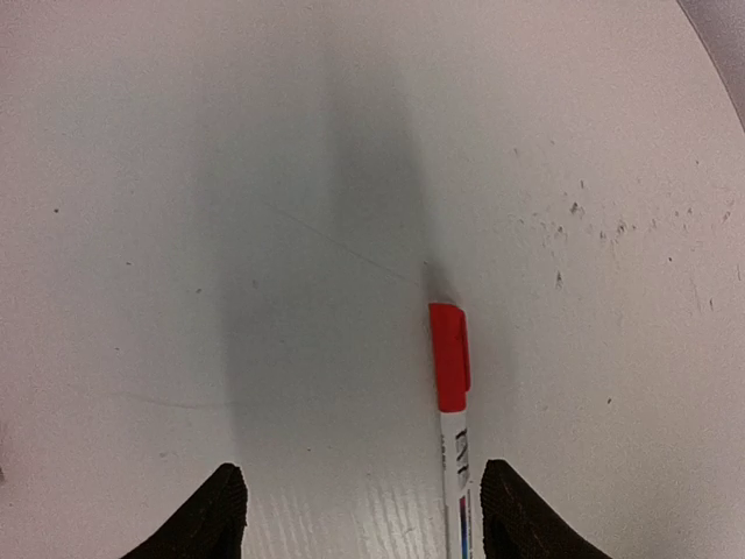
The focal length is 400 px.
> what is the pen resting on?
it's resting on a pale surface with dark specks and scuffs.
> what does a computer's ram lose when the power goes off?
it loses the data it was temporarily holding.
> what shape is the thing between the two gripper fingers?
it's long, thin and roughly cylindrical.
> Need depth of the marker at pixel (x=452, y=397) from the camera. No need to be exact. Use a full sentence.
Seen from the camera, the marker at pixel (x=452, y=397) lies at a depth of 0.15 m.
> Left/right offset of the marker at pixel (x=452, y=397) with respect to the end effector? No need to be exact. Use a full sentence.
Compared with the fingertips, the marker at pixel (x=452, y=397) sits off to the side by 0.03 m right.
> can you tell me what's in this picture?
a white marker with a red cap lies on a pale, scuffed surface, with two dark gripper fingers at the bottom of the view.
